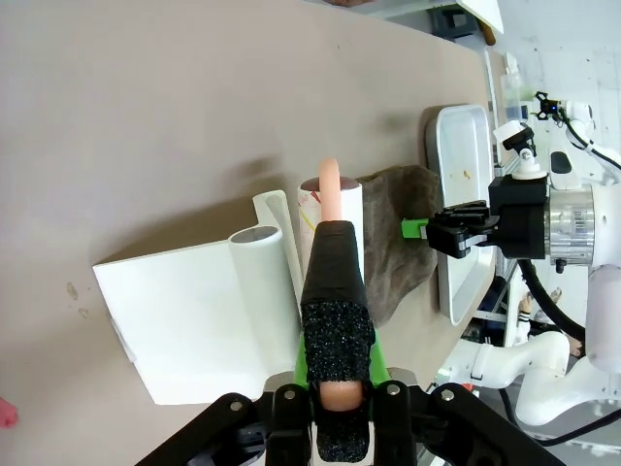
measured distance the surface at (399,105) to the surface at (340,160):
14.8 centimeters
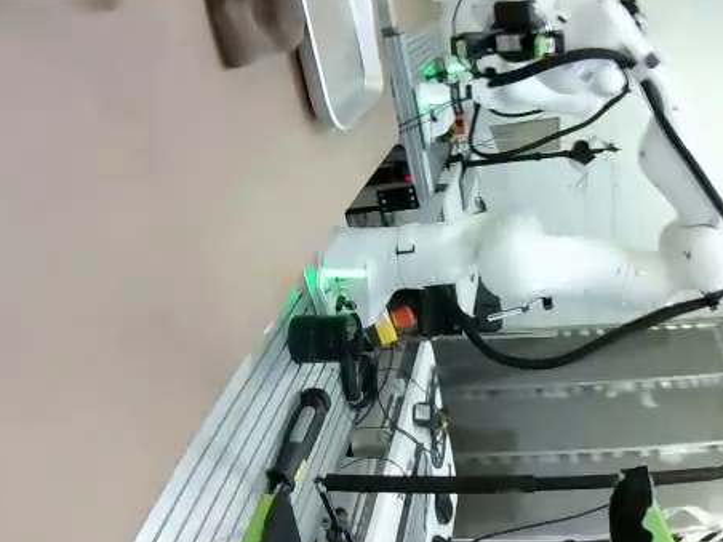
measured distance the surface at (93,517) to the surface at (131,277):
15.9 centimeters
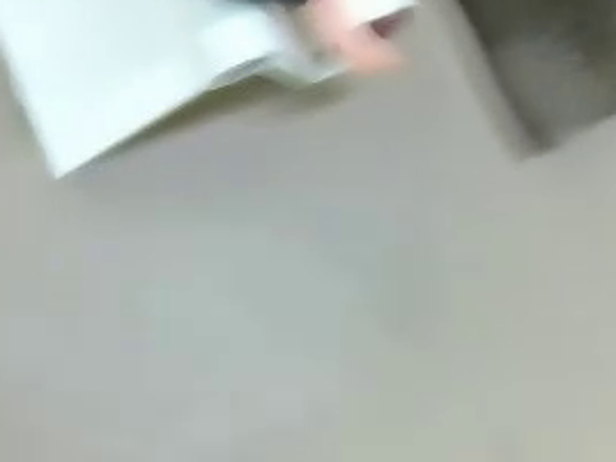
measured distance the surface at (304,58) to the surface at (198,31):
6.8 centimeters
